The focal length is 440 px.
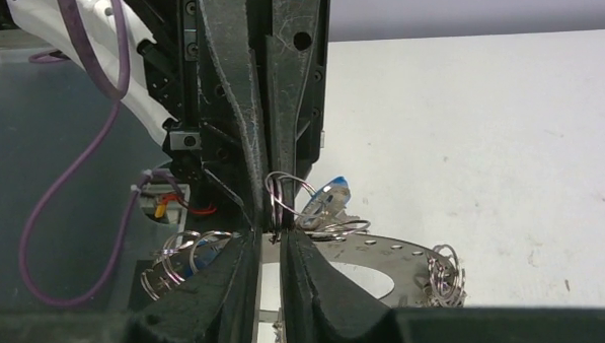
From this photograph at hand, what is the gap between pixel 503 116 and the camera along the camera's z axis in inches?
23.79

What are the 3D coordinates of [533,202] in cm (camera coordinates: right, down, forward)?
(27.2, 3.7, 53.1)

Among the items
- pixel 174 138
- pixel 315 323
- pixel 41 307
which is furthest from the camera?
pixel 41 307

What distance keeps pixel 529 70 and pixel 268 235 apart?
621 millimetres

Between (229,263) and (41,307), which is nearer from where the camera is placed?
(229,263)

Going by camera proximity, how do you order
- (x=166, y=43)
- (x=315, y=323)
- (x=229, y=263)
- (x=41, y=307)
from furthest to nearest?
1. (x=41, y=307)
2. (x=166, y=43)
3. (x=229, y=263)
4. (x=315, y=323)

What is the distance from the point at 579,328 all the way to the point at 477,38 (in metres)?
0.73

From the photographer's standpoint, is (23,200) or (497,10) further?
(497,10)

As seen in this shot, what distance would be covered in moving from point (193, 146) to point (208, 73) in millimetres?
43

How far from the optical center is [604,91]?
617 mm

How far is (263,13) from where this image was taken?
0.19 metres

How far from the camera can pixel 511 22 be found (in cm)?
69.5

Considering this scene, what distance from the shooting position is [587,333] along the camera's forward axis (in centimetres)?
3.4

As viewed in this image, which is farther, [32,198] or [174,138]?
[32,198]

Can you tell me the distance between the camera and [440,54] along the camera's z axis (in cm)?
67.3

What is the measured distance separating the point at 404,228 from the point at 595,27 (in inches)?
18.65

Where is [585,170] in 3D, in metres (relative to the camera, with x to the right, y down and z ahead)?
(0.344, 0.000, 0.552)

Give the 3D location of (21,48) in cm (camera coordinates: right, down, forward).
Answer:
(-48.2, -21.2, 73.0)

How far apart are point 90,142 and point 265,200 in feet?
1.82

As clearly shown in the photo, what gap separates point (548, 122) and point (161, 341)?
2.142 ft

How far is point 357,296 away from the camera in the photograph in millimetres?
88

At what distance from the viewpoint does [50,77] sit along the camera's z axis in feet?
2.29

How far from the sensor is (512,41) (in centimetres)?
68.0
